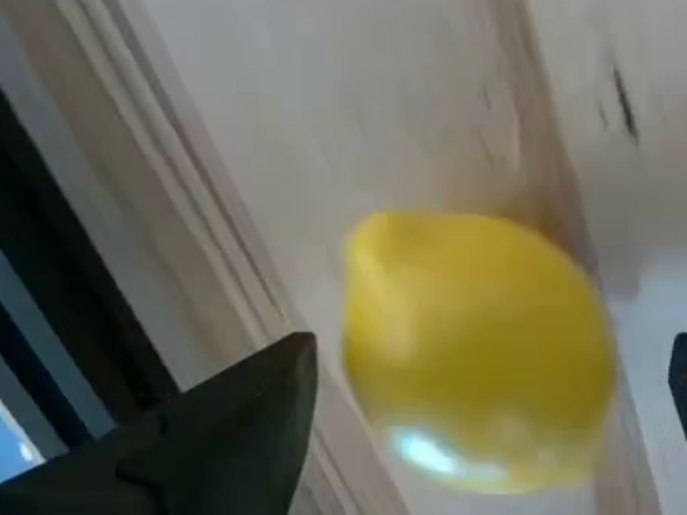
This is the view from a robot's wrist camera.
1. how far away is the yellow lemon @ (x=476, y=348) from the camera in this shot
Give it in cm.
Roughly 9.6 cm from the viewpoint.
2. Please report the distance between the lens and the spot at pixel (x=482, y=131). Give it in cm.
That's 10.5 cm.
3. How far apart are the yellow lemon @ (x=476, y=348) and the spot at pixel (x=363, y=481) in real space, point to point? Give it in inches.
I'd say 2.4 in.
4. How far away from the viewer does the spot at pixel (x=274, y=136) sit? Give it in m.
It's about 0.113 m away.
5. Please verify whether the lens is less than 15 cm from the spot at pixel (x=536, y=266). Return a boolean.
True
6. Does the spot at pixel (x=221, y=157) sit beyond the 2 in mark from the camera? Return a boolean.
True
